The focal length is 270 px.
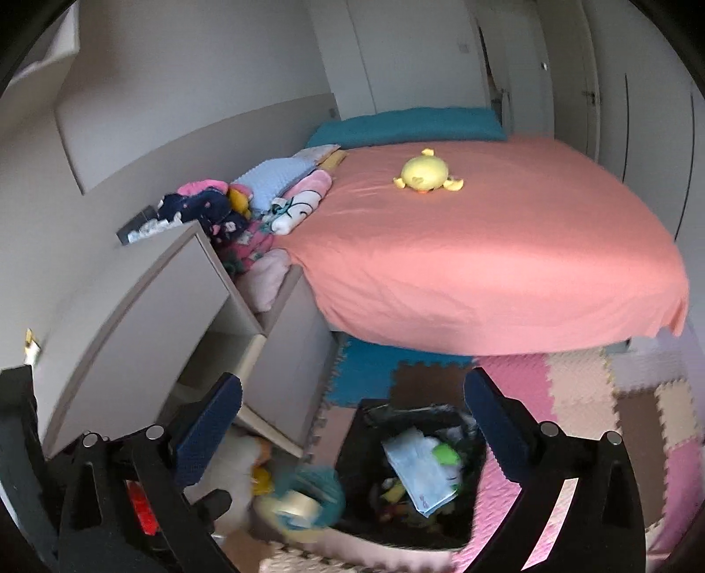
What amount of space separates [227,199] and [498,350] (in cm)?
96.2

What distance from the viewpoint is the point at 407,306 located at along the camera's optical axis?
2.530 feet

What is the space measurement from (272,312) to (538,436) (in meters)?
0.669

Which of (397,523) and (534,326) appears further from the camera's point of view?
(534,326)

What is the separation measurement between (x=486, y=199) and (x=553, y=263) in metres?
0.330

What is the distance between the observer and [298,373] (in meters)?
0.768

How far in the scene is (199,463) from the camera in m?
0.066

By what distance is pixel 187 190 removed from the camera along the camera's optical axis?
705mm

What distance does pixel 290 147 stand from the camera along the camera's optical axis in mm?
1536

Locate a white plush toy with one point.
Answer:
(234,458)

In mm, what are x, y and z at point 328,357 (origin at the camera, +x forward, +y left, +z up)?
(975, 87, -220)

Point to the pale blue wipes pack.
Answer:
(418, 469)

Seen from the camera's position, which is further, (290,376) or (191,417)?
(290,376)

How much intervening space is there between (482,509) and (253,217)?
1.098 metres

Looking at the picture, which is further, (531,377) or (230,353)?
(531,377)

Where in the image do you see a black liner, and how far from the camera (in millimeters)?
(352, 445), 567 millimeters

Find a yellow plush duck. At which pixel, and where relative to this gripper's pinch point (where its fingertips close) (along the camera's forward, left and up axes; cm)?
[425,173], offset (72.2, -25.7, 46.4)

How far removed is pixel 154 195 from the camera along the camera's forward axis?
0.711 metres

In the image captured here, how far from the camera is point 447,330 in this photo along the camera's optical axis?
79.0 centimetres

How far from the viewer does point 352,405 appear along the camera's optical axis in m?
0.867

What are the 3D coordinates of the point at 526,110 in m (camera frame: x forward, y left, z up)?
(2.308, -2.242, 2.383)
